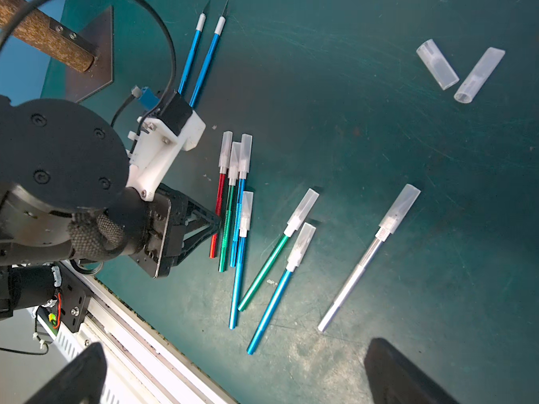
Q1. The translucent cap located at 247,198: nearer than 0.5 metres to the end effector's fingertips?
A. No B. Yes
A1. B

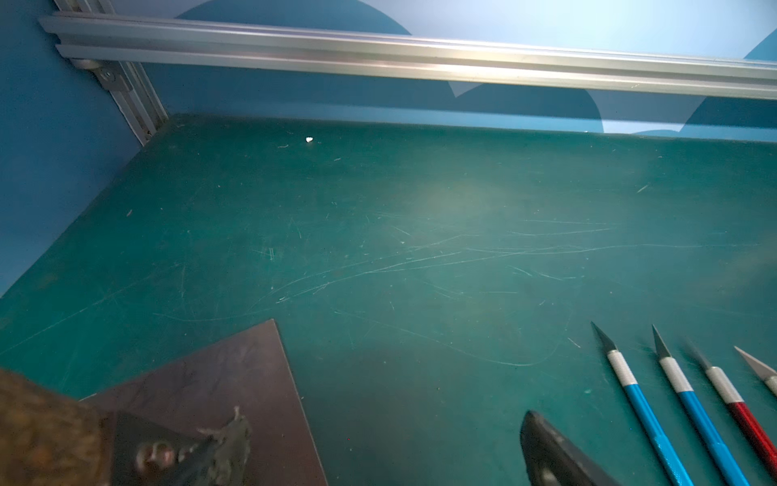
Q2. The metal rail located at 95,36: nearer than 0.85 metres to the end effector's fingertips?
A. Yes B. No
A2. A

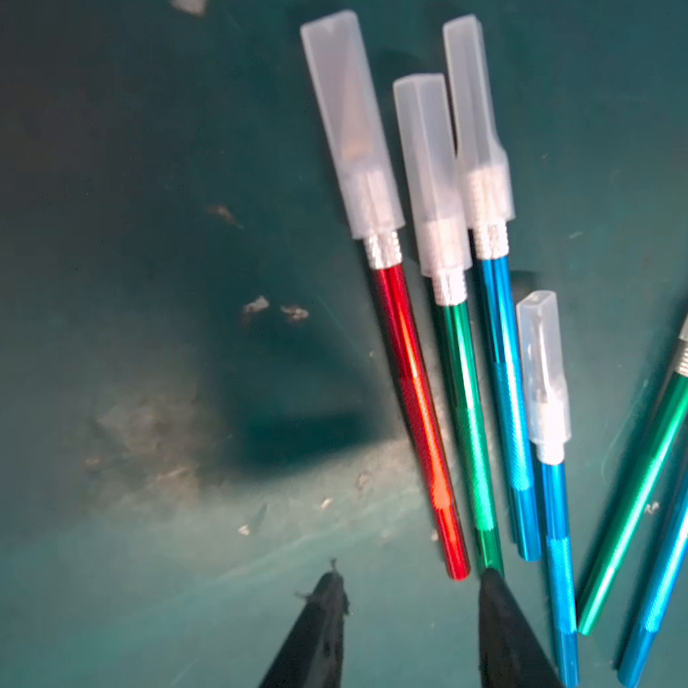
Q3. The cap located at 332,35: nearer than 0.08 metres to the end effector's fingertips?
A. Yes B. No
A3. B

